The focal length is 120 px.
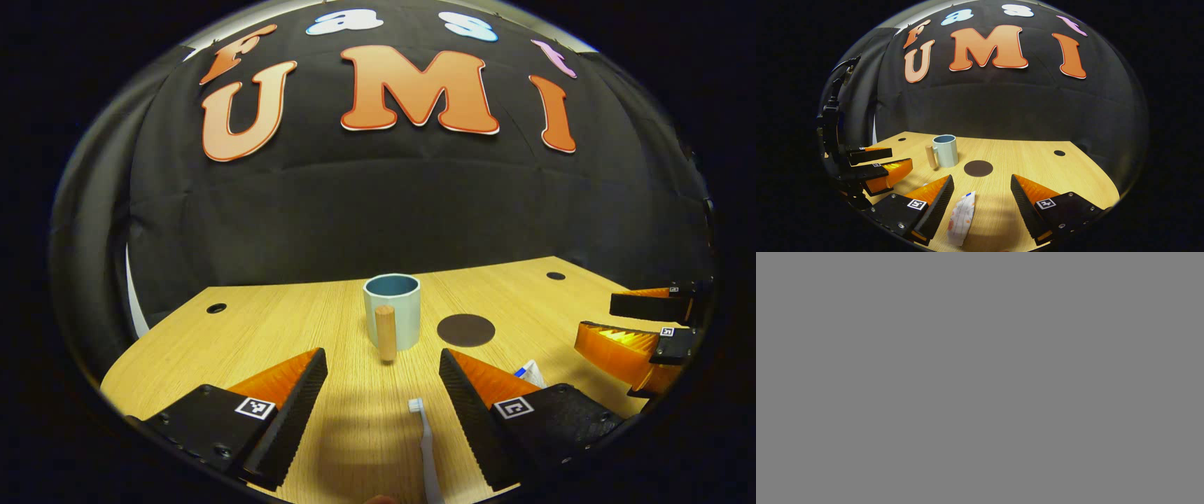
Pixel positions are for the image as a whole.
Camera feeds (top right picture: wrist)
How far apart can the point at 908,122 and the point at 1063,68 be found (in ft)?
3.21

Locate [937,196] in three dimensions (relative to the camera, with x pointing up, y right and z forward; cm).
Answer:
(-7.5, -4.3, 8.5)

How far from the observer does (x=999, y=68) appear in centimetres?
39.9

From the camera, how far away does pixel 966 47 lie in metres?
0.39

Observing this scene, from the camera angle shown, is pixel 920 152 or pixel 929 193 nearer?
pixel 929 193

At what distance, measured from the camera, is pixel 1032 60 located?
0.34m

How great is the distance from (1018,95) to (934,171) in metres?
0.44

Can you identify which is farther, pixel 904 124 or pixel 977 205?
pixel 904 124

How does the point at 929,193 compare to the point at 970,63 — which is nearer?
the point at 929,193

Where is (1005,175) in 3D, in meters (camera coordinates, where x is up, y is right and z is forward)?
(-0.147, 0.067, 0.288)

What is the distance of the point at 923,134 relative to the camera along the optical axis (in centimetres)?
62.6

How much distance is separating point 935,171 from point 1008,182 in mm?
215

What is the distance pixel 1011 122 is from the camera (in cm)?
49.6

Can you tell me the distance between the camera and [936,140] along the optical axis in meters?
0.33

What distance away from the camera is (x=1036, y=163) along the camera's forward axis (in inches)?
12.98

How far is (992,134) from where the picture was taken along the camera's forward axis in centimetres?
55.0

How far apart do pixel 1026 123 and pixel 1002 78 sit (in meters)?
0.25
